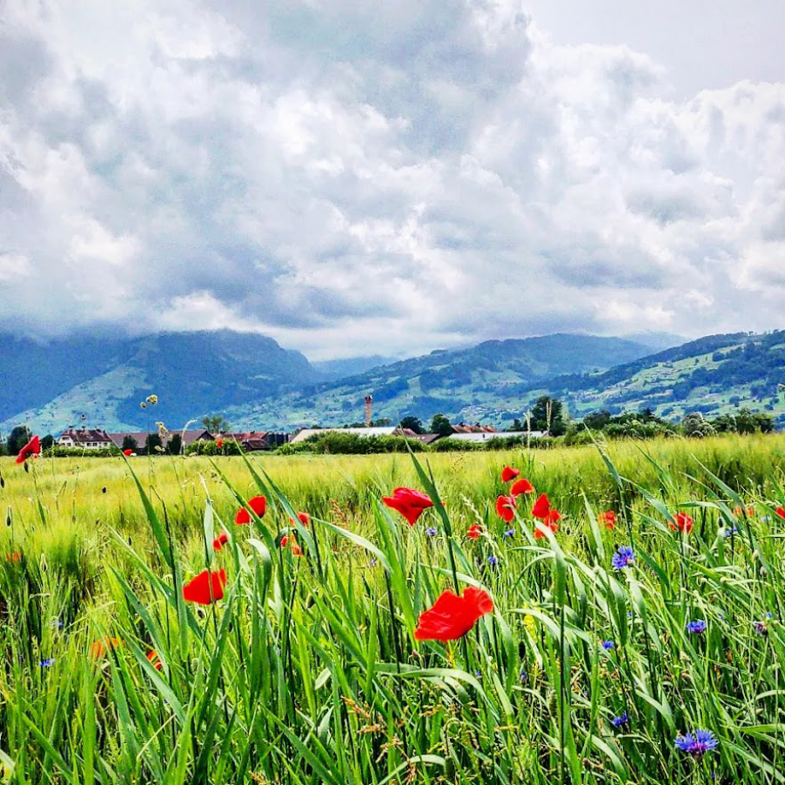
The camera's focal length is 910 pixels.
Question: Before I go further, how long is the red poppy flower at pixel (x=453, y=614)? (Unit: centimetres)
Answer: around 7.5 centimetres

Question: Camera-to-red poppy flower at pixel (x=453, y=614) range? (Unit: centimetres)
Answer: It's 79.4 centimetres away.

